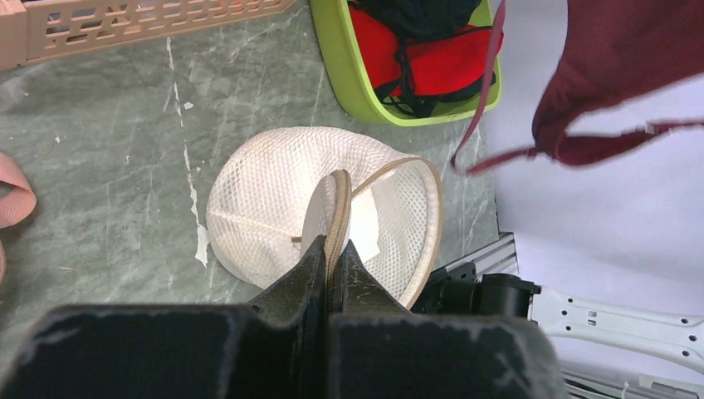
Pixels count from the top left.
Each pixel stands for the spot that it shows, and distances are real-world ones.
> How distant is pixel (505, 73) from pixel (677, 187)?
Straight line: 0.366 meters.
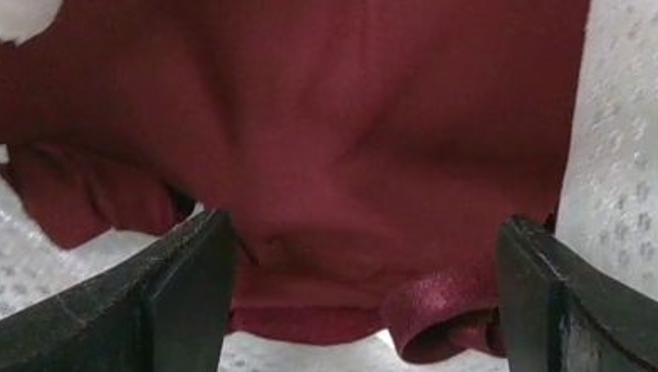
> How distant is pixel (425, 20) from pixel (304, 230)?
Straight line: 0.071 meters.
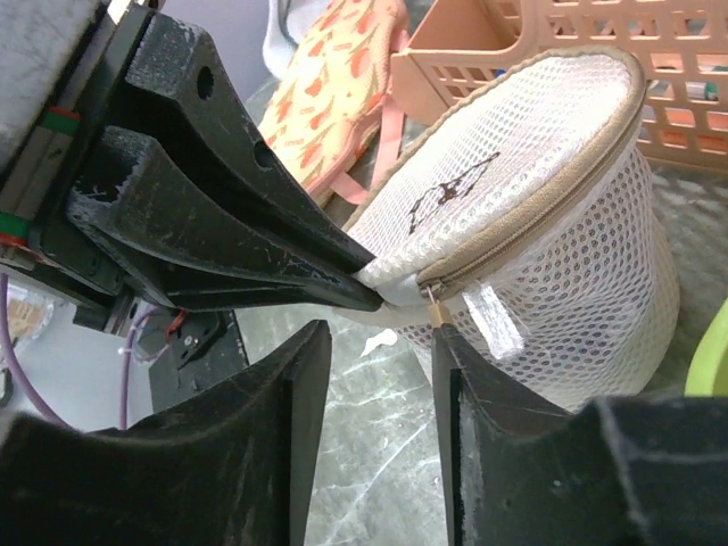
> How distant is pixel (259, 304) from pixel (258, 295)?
Straight line: 0.006 meters.
